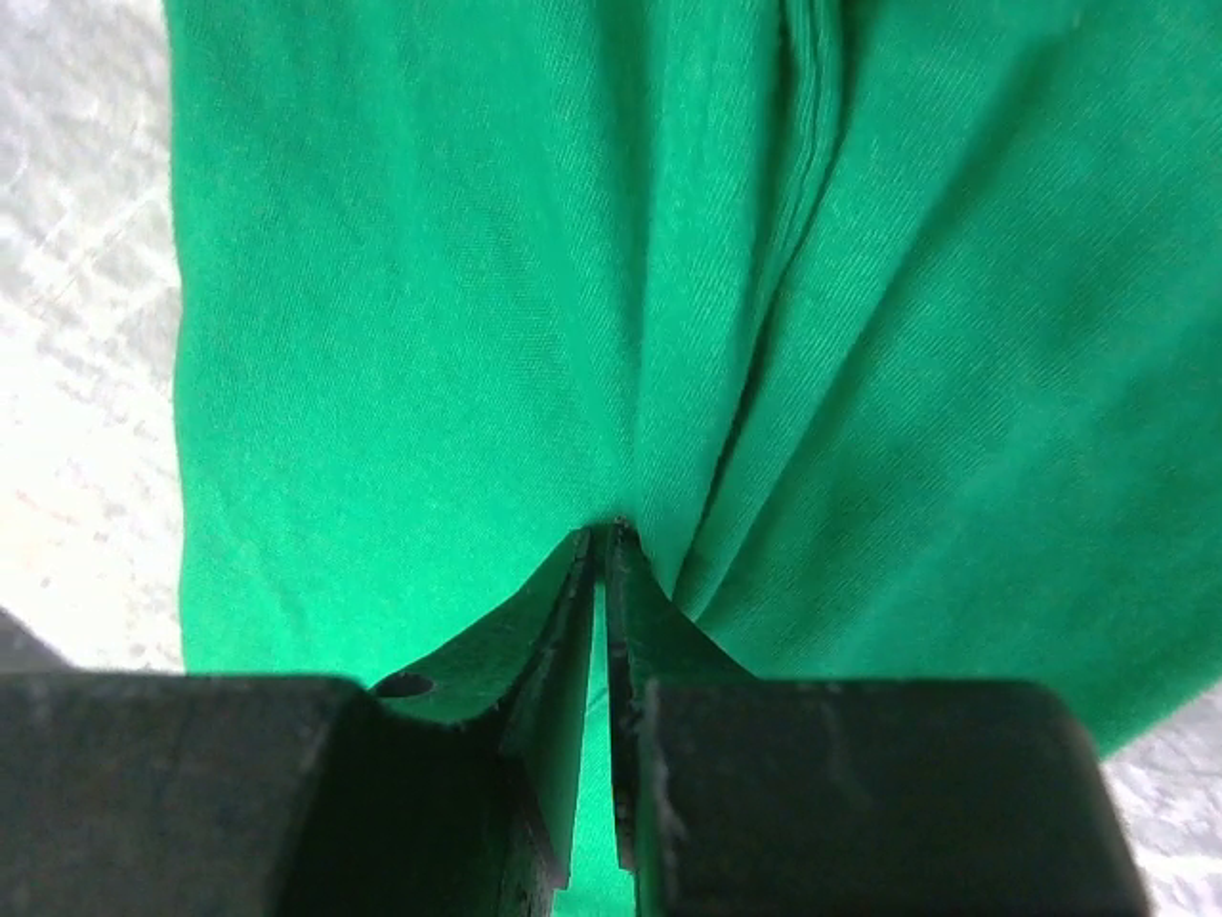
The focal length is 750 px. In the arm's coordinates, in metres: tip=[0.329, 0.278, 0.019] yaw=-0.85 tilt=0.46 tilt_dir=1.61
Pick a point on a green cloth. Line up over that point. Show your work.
Green cloth: pixel (812, 287)
Spot straight below the gripper: (612, 527)
Gap right in the picture ≈ 0.033 m
Gap up in the picture ≈ 0.056 m
Picture right, in the arm's axes = (cos(yaw), sin(yaw)) = (cos(-0.85), sin(-0.85)) = (0.660, -0.751)
Picture up, in the arm's axes = (-sin(yaw), cos(yaw)) = (0.751, 0.660)
Move = gap right · picture right + gap up · picture up = 0.033 · (0.660, -0.751) + 0.056 · (0.751, 0.660) = (0.064, 0.012) m
Goal = tip + move = (0.329, 0.278) + (0.064, 0.012) = (0.393, 0.290) m
Length of the move = √(0.064² + 0.012²) = 0.065 m
Already lined up (within 0.02 m)? 0.065 ≥ 0.02, so no
